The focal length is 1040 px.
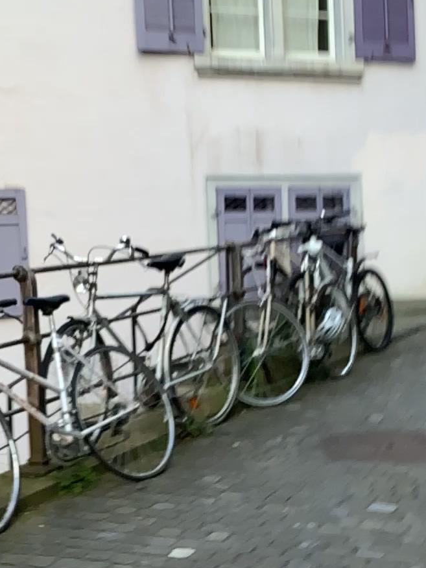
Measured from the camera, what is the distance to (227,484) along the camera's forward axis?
181 inches

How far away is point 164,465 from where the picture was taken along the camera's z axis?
16.2 ft

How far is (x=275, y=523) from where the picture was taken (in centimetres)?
403

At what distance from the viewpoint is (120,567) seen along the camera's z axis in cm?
361
